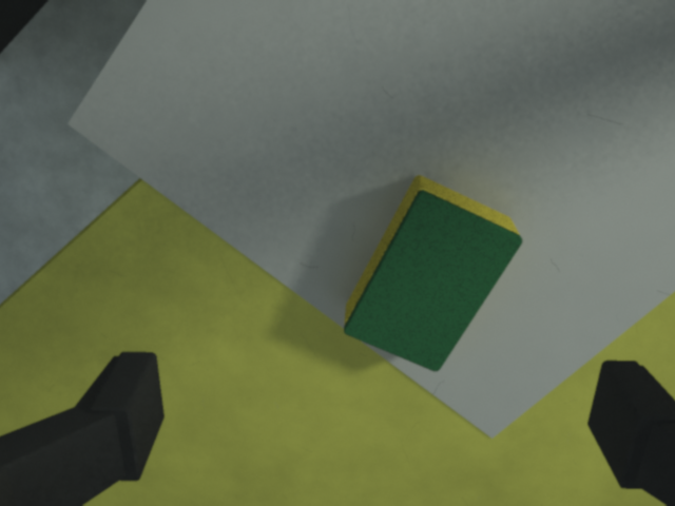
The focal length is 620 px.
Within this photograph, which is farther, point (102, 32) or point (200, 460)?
point (102, 32)

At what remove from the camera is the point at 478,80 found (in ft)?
1.156

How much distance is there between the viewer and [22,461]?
0.111m

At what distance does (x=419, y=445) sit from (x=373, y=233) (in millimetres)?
178

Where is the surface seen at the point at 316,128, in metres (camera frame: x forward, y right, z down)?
(0.369, -0.012, -0.074)

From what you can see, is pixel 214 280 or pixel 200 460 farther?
pixel 200 460

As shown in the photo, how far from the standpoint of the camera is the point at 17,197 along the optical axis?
53.25 inches

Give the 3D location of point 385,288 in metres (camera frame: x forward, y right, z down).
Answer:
(0.372, 0.029, 0.021)

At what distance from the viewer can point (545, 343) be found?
1.385 ft

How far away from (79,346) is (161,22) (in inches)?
9.26

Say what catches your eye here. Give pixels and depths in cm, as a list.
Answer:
- sponge (430,274): 36.6 cm

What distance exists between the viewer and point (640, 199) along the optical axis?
376 millimetres

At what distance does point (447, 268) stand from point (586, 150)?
0.109 metres

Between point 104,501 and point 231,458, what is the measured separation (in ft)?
0.391

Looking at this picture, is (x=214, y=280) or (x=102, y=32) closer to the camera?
(x=214, y=280)

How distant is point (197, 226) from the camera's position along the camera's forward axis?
0.401m

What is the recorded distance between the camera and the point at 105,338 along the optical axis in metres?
0.442

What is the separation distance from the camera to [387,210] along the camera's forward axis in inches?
15.28
